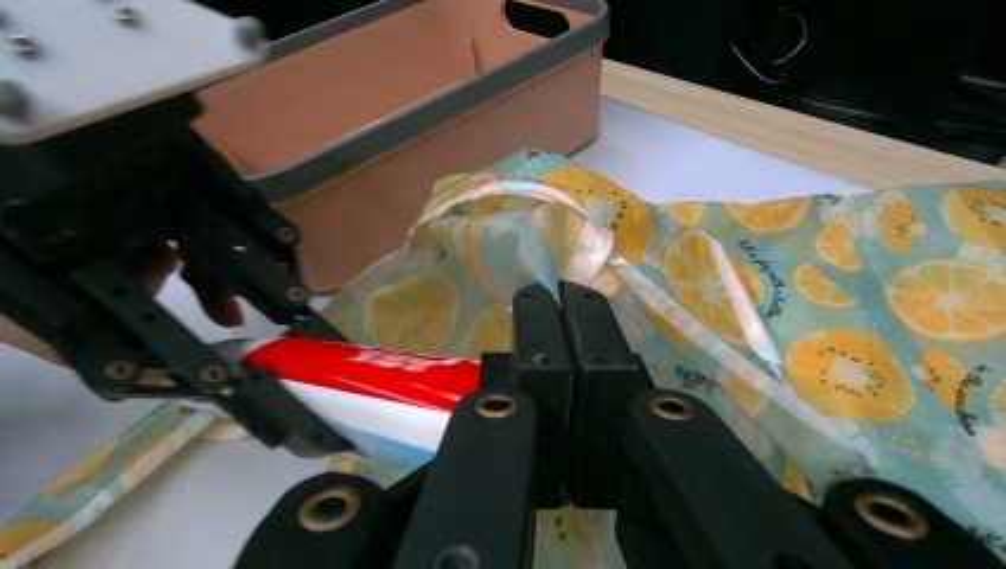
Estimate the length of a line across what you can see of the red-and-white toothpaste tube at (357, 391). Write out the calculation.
Actual size ≈ 2.8 cm
Edges: (351, 439), (364, 347)
Size in pixels = √((364 − 351)² + (439 − 347)²) = 93 px
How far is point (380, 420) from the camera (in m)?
0.14
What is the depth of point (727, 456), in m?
0.06
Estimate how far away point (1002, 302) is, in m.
0.23
